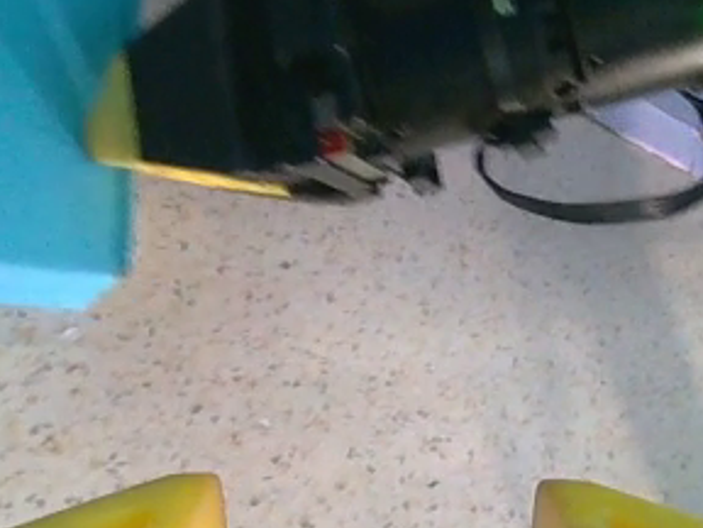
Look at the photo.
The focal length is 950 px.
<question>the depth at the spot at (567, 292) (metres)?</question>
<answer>It's 0.496m away.</answer>
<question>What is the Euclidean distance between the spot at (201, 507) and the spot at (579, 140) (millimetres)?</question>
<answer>My estimate is 485mm.</answer>
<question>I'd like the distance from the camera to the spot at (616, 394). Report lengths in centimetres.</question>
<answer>Maybe 49.9cm.</answer>
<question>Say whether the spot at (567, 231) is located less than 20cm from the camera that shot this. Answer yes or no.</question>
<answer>no</answer>
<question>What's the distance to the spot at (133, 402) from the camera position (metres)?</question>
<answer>0.326m.</answer>
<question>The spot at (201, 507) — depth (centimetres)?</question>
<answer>The depth is 8.4cm.</answer>
